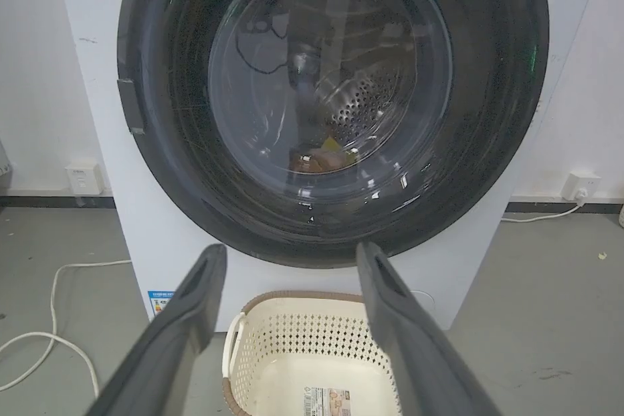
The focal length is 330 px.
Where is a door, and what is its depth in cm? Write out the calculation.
Position in the image: (492, 134)
Edges: (134, 134), (525, 134)
Size in pixels = 525 - 134 = 391 px
Actual size ≈ 48.7 cm
Depth = focal length * actual size / size in pixels = 330 * 48.7 / 391 = 41.1 cm
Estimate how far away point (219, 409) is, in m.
0.562
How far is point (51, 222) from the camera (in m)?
1.047
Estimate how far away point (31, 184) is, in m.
1.075
